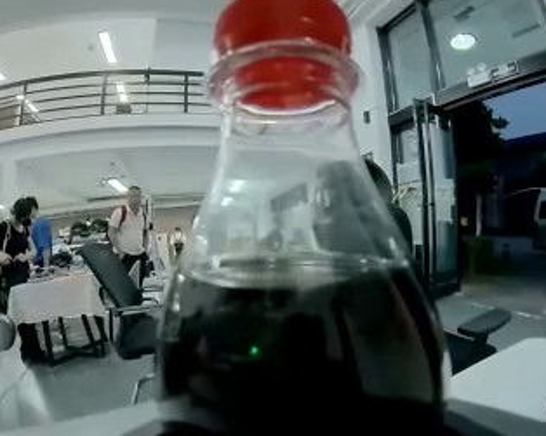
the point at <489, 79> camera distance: 2.42 m
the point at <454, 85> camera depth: 2.88 m
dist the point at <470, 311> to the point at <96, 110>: 5.69 m
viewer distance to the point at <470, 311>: 2.13 m
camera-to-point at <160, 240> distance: 3.96 m
